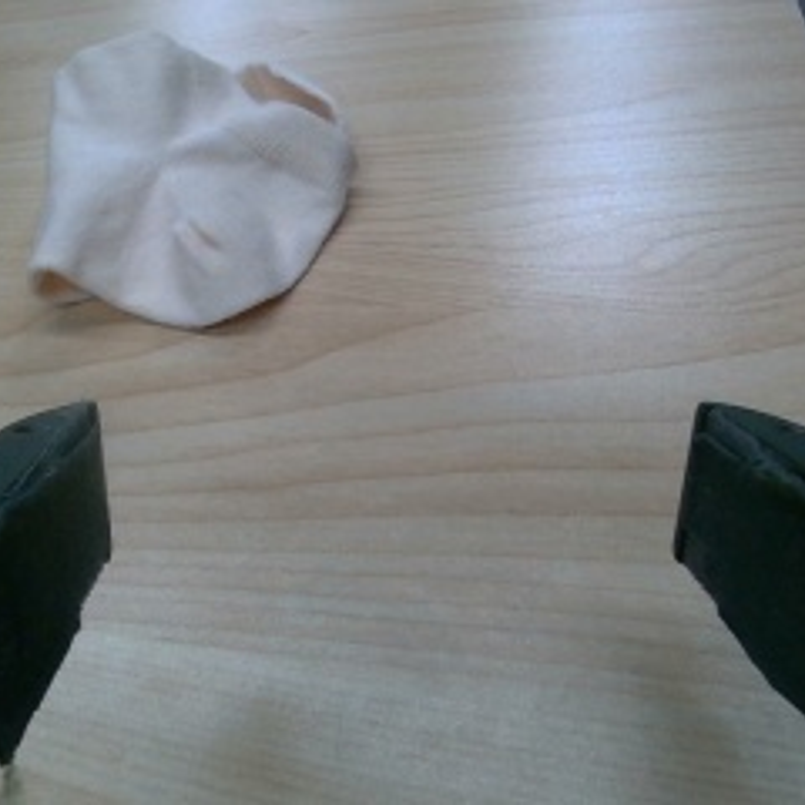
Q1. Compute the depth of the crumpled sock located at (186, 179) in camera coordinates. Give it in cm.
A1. 19.6 centimeters.

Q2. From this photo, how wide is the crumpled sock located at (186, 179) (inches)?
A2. 3.2 inches.

